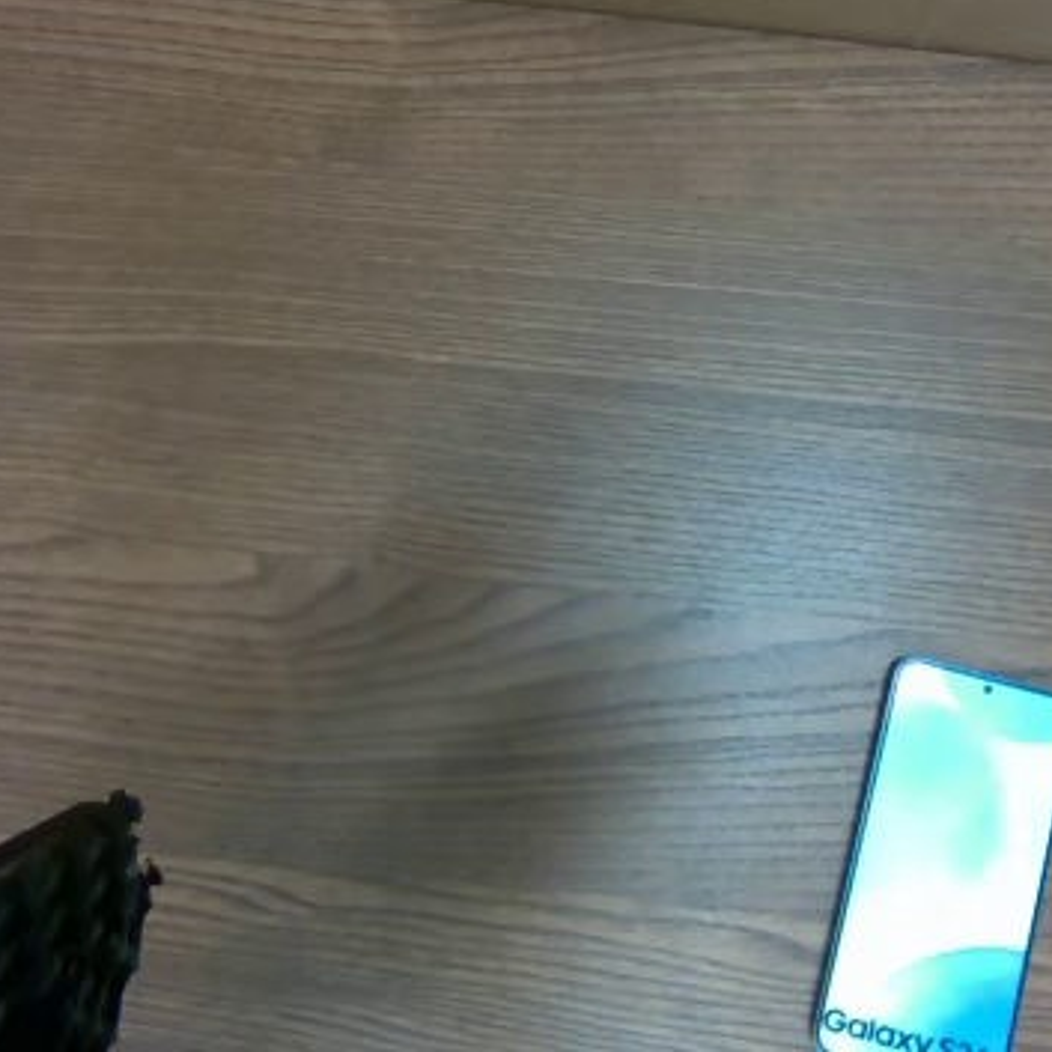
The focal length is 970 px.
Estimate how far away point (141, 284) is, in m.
0.411
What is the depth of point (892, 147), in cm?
42.1
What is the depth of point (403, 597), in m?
0.397
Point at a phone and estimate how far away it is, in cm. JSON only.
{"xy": [937, 919], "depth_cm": 37.7}
